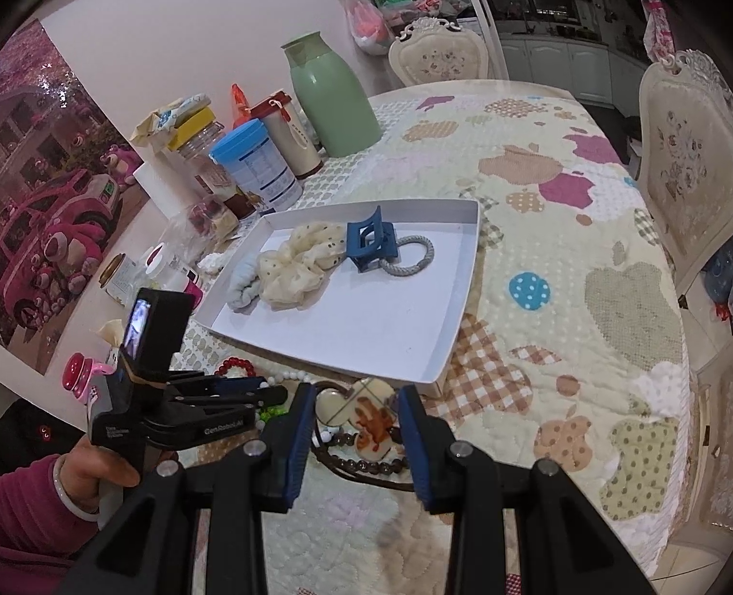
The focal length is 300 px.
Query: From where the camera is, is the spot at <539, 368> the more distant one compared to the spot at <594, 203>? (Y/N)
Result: N
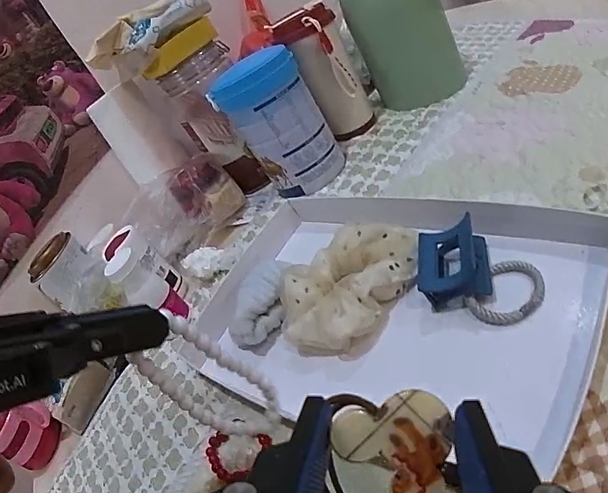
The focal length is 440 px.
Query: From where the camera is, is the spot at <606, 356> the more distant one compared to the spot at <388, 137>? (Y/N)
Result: N
